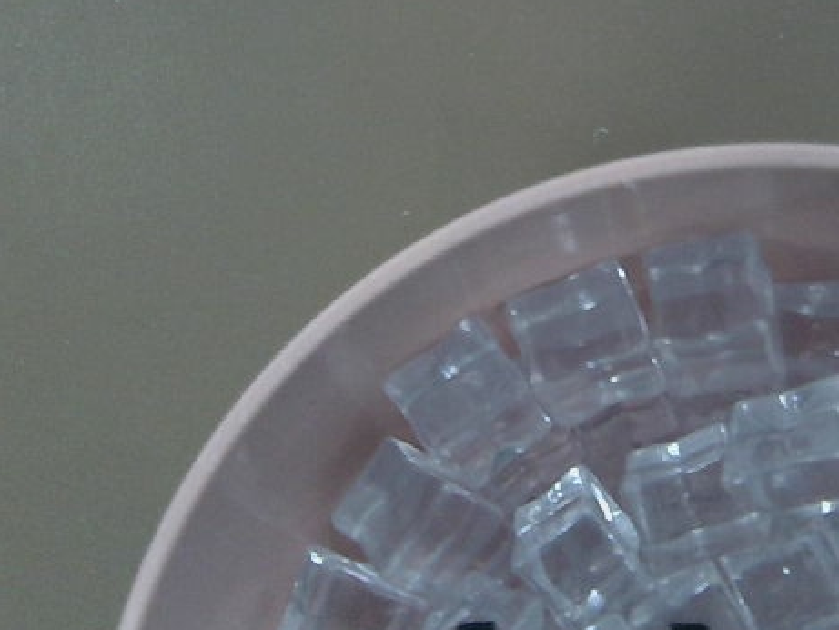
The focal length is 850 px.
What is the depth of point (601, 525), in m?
0.16
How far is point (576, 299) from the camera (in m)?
0.16
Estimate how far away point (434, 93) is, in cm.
22.8
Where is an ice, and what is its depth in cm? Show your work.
Position in the image: (579, 326)
Opposite edges: (561, 280), (608, 406)
Size in pixels = sqrt((608 - 561)^2 + (406 - 280)^2) = 134 px
Physical size ≈ 2.6 cm
Distance = focal length * physical size / size in pixels = 850 * 2.6 / 134 = 16.5 cm
